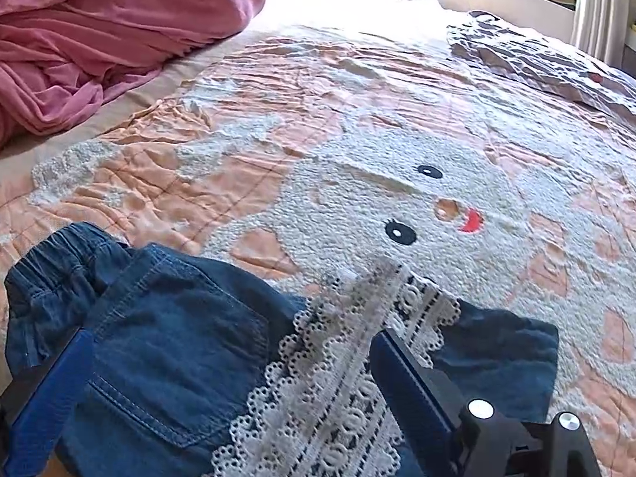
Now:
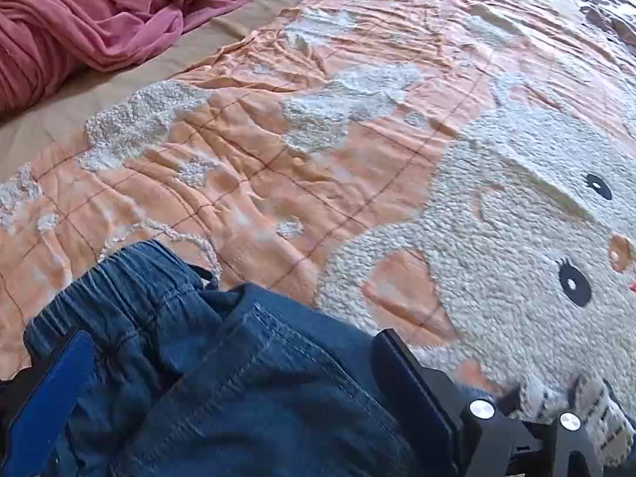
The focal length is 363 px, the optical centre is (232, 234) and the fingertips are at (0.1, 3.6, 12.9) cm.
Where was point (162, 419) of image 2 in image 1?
[98, 312]
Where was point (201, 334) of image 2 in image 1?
[120, 267]
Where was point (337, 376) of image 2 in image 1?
[207, 283]
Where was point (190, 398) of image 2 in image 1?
[114, 296]
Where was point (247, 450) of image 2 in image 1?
[154, 327]
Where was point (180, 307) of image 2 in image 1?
[108, 250]
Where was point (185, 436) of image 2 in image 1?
[113, 320]
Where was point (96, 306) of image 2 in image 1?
[56, 252]
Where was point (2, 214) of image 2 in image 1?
out of view
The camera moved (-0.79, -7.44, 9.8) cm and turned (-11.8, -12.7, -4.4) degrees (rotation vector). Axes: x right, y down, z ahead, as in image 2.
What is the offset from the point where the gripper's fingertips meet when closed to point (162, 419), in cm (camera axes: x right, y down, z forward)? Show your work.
In image 1: (98, 312)
Lens distortion: significant, but it mostly cancels in the depth
Without the rotation = (98, 312) rotated by (11.8, 12.7, 4.4) degrees = (183, 227)
Parallax in y = 227 − 419 = -192 px
Pixels from centre = 227 − 234 = -7 px
Depth = (focal length × move down − pixels from centre × move ahead) ÷ parallax = (363 × (-7.44) − (-7) × 9.8) ÷ (-192) = (-2700.72 − (-68.6)) ÷ (-192) = -2632.12 ÷ (-192) = 13.7 cm
Right of the camera ≈ -2.9 cm
Down from the camera ≈ 7.8 cm
From the fingertips = (right, down, depth) − fingertips = (-2.9, 7.8, 13.7) − (0.1, 3.6, 12.9) = (-3.0, 4.2, 0.8) cm
Between the fingers? no
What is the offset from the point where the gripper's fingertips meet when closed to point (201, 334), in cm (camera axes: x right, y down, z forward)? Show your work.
In image 1: (120, 267)
Lens distortion: small
Without the rotation = (120, 267) rotated by (11.8, 12.7, 4.4) degrees = (204, 187)
Parallax in y = 187 − 334 = -147 px
Pixels from centre = 187 − 234 = -47 px
Depth = (focal length × move down − pixels from centre × move ahead) ÷ parallax = (363 × (-7.44) − (-47) × 9.8) ÷ (-147) = (-2700.72 − (-460.6)) ÷ (-147) = -2240.12 ÷ (-147) = 15.2 cm
Right of the camera = (x − centre x) × depth ÷ focal length = (201 − 232) × 15.2 ÷ 363 = -1.3 cm
Down from the camera = (y − centre y) × depth ÷ focal length = (334 − 234) × 15.2 ÷ 363 = 4.2 cm
From the fingertips = (right, down, depth) − fingertips = (-1.3, 4.2, 15.2) − (0.1, 3.6, 12.9) = (-1.4, 0.6, 2.3) cm
Between the fingers? no
